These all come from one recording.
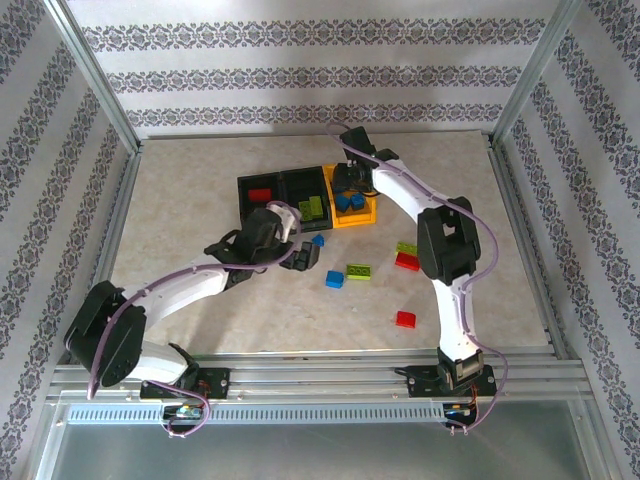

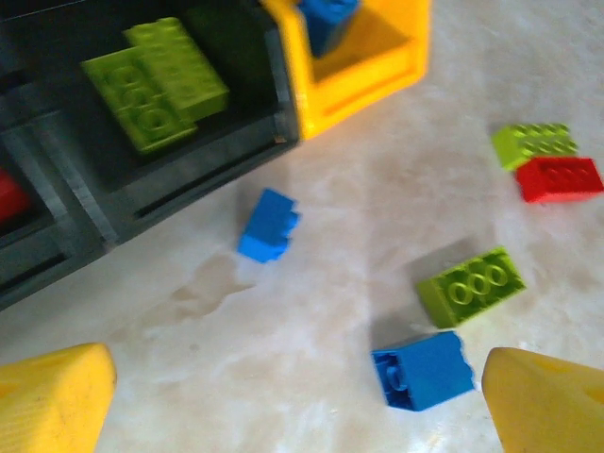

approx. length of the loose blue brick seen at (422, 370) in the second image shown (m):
0.048
